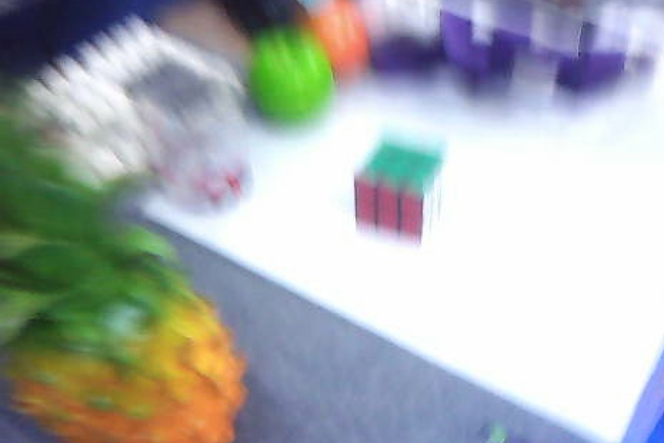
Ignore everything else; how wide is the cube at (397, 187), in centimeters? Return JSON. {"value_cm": 5.2}
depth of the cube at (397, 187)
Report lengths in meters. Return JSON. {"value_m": 0.471}
